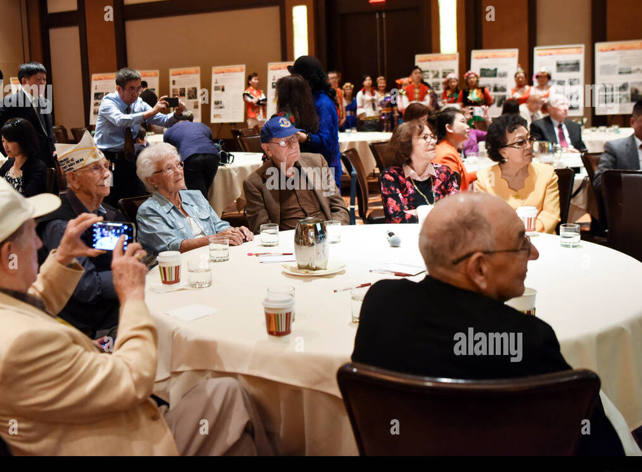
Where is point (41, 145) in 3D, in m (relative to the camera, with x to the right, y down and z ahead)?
(-1.90, -0.61, 4.62)

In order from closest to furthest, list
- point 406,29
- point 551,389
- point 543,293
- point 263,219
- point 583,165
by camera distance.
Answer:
1. point 551,389
2. point 543,293
3. point 263,219
4. point 583,165
5. point 406,29

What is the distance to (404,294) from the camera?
1.49 meters

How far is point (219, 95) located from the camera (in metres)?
12.9

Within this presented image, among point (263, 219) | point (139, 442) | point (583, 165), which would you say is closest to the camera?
point (139, 442)

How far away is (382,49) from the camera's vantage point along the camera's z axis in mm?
12247

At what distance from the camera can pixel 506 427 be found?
1241 millimetres

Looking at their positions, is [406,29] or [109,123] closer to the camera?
[109,123]

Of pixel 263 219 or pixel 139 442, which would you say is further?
pixel 263 219

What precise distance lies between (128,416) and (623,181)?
2.83 metres

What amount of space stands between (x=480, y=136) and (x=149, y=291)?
5.17 m

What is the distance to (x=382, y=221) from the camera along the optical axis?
4600 mm

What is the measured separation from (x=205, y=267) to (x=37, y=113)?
3154mm

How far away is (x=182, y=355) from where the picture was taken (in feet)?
6.53

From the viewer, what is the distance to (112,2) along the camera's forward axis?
13.5m

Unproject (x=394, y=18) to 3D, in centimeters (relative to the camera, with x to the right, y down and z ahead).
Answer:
(129, -380, 1205)

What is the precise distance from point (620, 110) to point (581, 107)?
559 mm

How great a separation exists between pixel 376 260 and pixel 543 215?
1335mm

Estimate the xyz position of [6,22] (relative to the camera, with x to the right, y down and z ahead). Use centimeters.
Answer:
(-650, -441, 1400)

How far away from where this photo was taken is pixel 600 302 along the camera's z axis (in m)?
2.09

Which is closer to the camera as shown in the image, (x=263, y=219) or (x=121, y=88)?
(x=263, y=219)

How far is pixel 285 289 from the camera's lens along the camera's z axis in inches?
80.3

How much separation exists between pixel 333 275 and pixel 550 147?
3.70 meters
